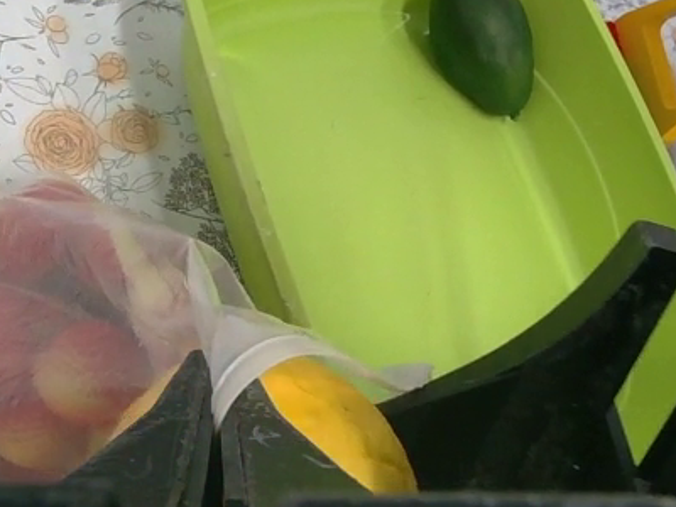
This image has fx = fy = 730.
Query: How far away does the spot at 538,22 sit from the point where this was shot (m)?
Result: 0.504 meters from the camera.
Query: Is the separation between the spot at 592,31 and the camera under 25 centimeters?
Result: No
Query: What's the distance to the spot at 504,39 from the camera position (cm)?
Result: Around 47.8 centimeters.
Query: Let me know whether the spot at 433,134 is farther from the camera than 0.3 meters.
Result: Yes
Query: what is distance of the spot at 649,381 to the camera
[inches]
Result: I'd estimate 18.7 inches.
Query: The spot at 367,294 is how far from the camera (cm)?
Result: The camera is 43.2 centimeters from the spot at 367,294.
